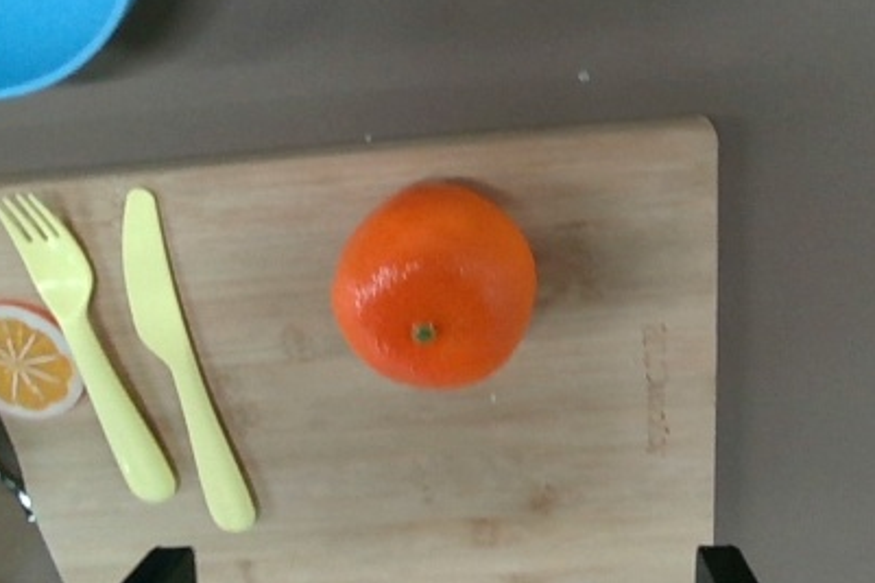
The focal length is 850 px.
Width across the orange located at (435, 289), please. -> About 7.4 cm.
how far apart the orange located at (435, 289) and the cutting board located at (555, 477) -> About 14.4 cm, straight-line.
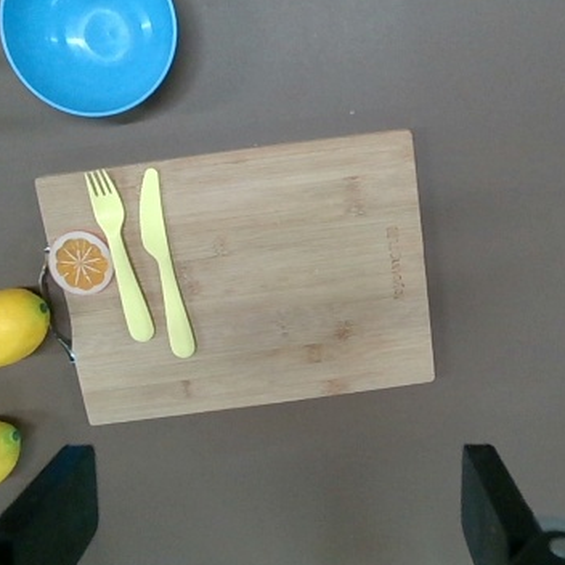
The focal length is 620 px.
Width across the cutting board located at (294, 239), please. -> About 32.3 cm.
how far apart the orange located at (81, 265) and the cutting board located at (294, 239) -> About 19.0 cm, straight-line.
